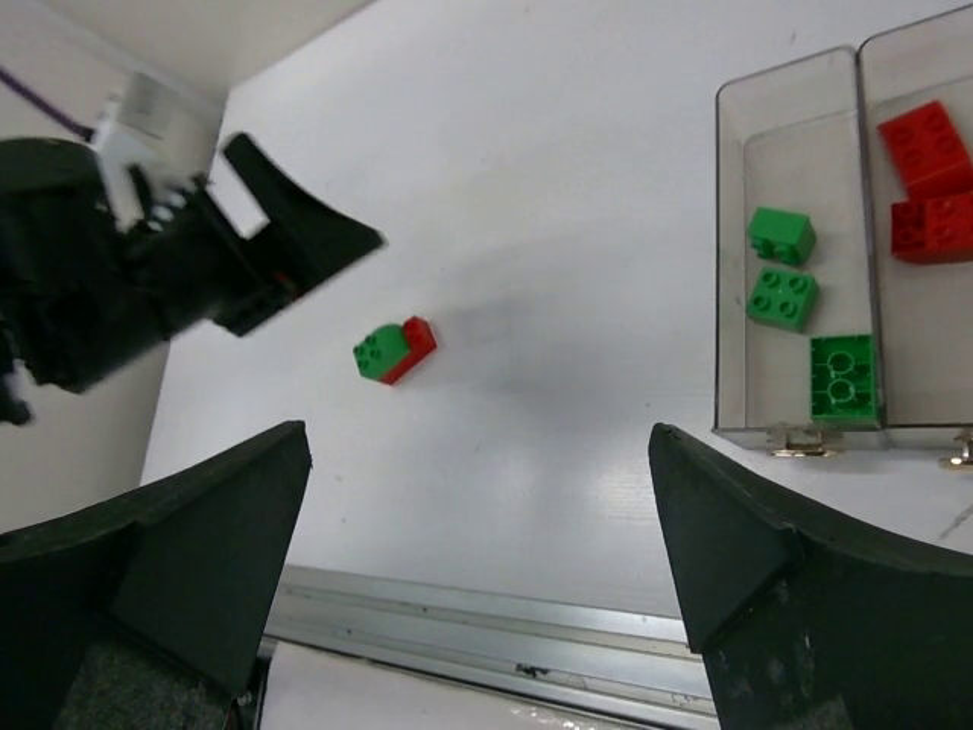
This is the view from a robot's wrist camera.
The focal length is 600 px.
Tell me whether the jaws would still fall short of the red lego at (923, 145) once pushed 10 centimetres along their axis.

Yes

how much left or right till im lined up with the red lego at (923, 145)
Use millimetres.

right: 248

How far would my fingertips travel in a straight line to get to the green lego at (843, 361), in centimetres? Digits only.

27.0

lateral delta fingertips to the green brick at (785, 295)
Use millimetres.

right: 177

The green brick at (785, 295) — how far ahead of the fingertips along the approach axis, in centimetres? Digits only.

18.2

